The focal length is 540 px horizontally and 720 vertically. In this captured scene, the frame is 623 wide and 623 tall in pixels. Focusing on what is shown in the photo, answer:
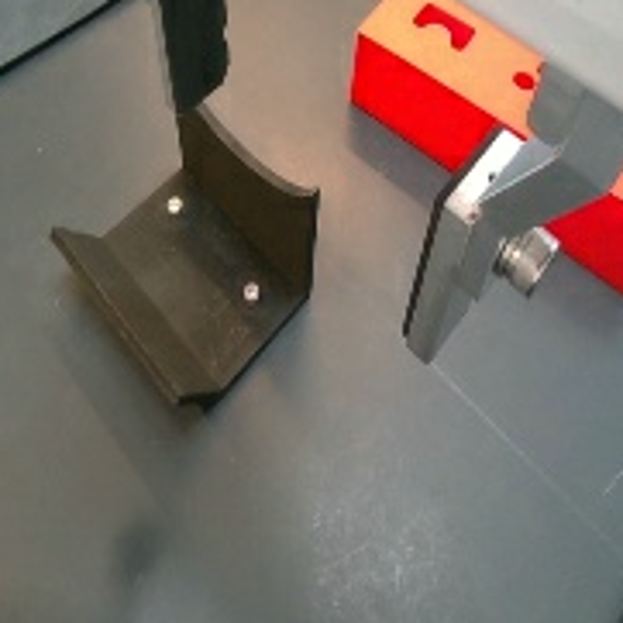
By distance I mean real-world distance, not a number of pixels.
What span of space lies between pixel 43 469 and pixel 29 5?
0.303 m

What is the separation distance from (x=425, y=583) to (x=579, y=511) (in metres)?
0.092

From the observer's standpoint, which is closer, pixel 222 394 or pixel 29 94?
pixel 222 394

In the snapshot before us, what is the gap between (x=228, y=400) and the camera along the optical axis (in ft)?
1.025

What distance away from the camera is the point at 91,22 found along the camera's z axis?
1.485 feet

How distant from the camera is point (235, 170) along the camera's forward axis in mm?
325

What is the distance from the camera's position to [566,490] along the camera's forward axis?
304mm

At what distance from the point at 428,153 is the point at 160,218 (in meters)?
0.200

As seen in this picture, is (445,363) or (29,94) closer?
(445,363)

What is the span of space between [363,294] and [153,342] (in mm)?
136

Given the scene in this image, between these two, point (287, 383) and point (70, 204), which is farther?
point (70, 204)

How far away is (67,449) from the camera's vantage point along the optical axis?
29.4 centimetres

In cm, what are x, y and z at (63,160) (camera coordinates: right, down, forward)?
(-18.4, -8.4, 38.4)

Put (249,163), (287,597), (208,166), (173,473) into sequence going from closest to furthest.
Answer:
(287,597) < (173,473) < (249,163) < (208,166)

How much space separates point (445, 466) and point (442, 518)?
0.074 ft

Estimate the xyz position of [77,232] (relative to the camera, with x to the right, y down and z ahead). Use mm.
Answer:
(-147, -37, 327)

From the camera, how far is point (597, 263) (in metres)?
0.362

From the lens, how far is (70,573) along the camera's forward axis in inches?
10.52

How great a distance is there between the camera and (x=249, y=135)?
1.327ft

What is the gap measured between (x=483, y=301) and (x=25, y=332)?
0.290m

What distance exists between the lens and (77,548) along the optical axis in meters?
0.273

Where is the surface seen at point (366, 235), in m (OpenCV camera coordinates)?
(0.037, -0.039, 0.371)

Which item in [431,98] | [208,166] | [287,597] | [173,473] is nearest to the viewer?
[287,597]
